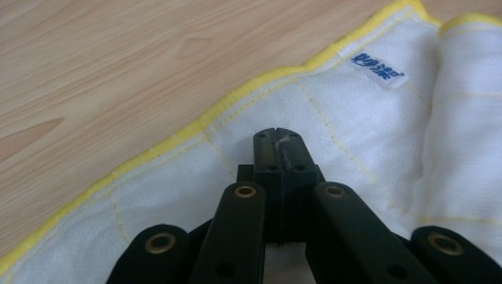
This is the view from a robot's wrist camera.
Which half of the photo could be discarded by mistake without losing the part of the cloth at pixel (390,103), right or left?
Left

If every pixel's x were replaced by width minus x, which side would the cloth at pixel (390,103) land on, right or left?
Left

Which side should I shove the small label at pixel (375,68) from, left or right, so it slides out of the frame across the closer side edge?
Left

